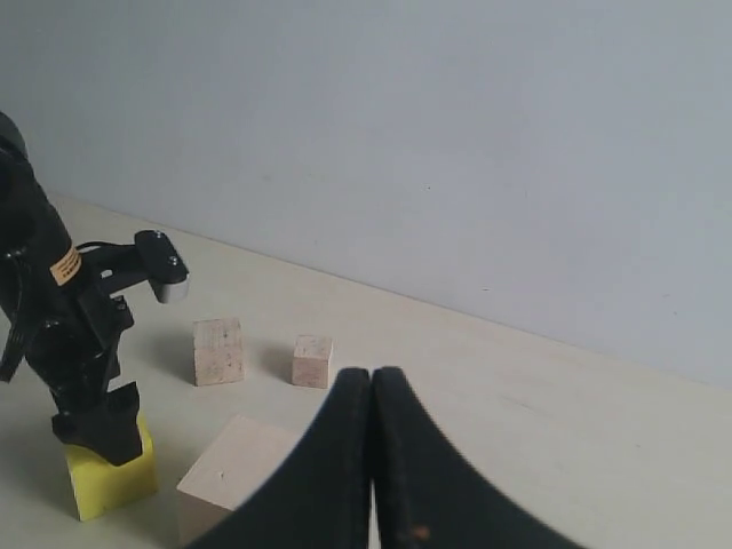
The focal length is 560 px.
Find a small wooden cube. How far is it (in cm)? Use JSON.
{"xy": [313, 351], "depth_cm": 61.1}
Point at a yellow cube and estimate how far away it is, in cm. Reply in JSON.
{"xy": [105, 486], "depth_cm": 45.3}
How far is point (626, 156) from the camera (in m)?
0.610
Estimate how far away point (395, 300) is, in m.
0.788
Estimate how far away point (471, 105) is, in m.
0.657
